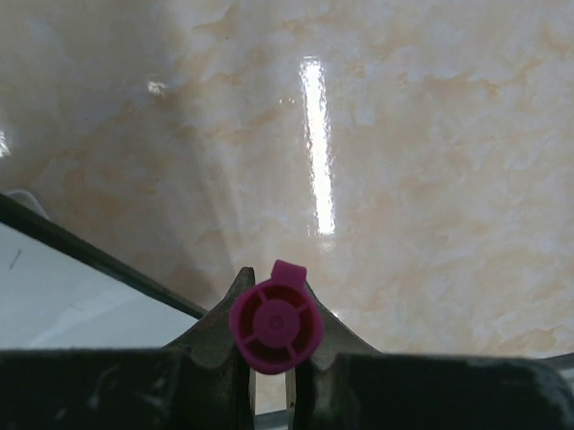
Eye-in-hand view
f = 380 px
(1) Give the 3D distance separating pixel (560, 174) and pixel (311, 110). In m, please.
Solution: 0.195 meters.
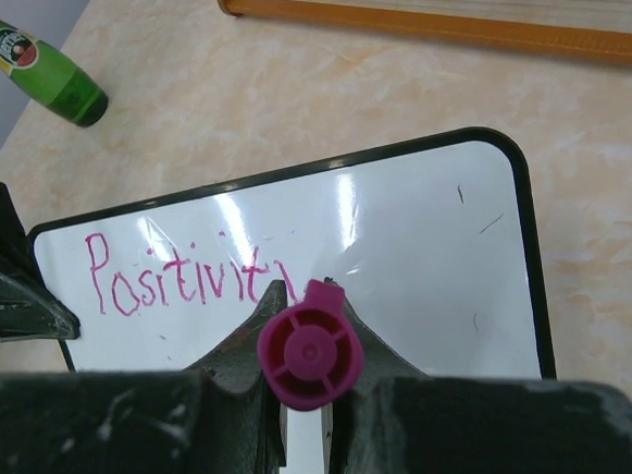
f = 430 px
(2) Give the 3D distance separating pixel (280, 154) and pixel (554, 195). In m, please.
Solution: 0.239 meters.
